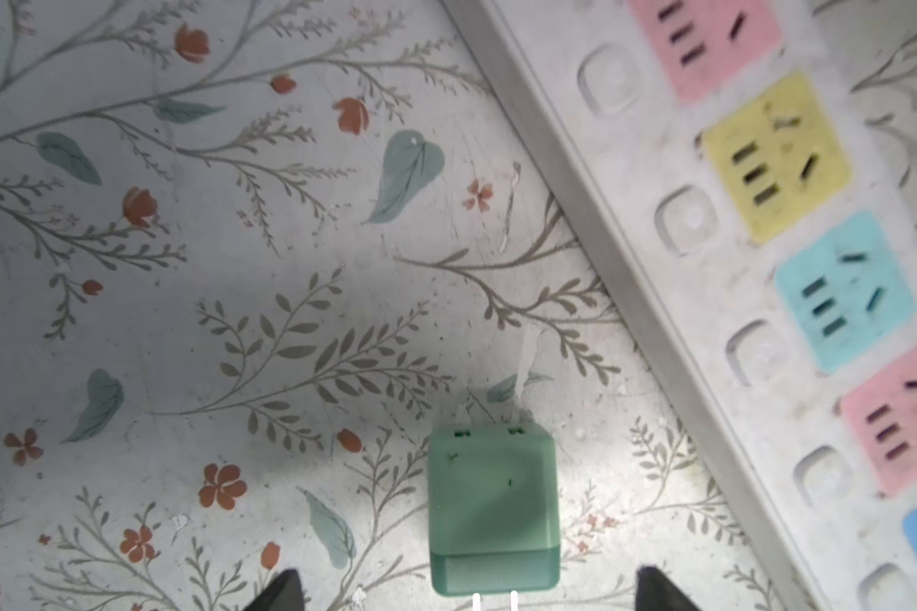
Question: A lid slides in horizontally and hides the power strip only after hiding the green plug. From which side of the image does it enter: right or left?
Answer: Left.

Question: If a person has spotted the green plug, is looking rightward in the picture the right advice for finding the power strip?
Answer: Yes.

